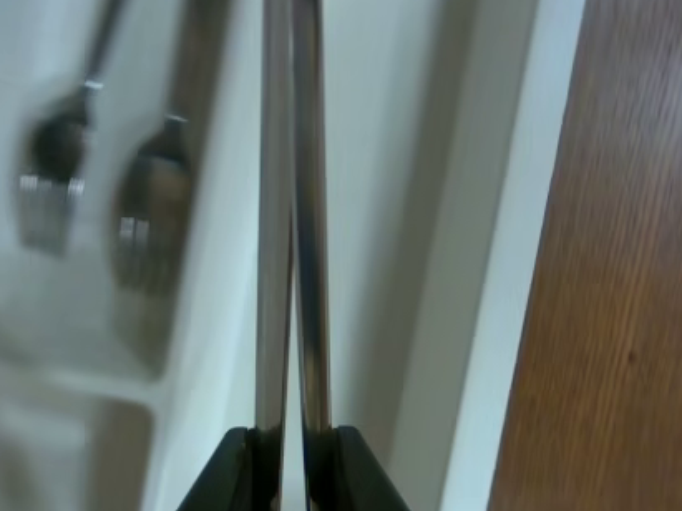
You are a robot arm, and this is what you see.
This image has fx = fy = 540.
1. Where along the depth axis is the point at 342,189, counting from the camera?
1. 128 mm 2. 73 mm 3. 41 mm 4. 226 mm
4
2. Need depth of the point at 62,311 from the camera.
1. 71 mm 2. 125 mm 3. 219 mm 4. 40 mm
3
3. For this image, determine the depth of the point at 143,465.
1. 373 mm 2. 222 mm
2
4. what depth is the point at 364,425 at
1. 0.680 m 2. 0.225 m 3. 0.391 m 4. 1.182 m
2
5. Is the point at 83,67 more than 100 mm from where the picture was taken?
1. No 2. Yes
2
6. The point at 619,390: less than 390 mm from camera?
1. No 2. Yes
2
